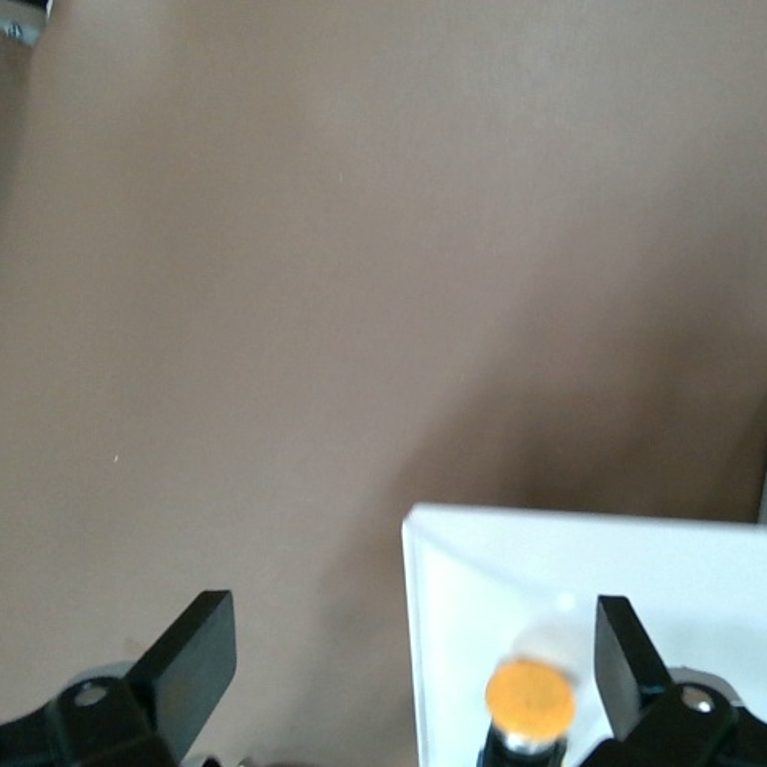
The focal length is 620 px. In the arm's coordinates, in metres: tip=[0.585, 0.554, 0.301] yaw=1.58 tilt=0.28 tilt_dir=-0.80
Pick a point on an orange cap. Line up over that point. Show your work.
Orange cap: at (528, 700)
Where the gripper would land: (526, 341)
Offset right in the image ~ 0.024 m
Offset up in the image ~ -0.101 m
Image right, in the arm's axes = (cos(yaw), sin(yaw)) = (cos(1.58), sin(1.58)) = (-0.009, 1.000)
Image up, in the arm's axes = (-sin(yaw), cos(yaw)) = (-1.000, -0.009)
Move = offset right * image right + offset up * image up = 0.024 * (-0.009, 1.000) + (-0.101) * (-1.000, -0.009) = (0.101, 0.025) m
Goal = tip + move = (0.585, 0.554) + (0.101, 0.025) = (0.686, 0.579) m
Distance to move = sqrt(0.101**2 + 0.025**2) = 0.104 m
Lined up before the move (within 0.02 m)? 0.104 >= 0.02, so no
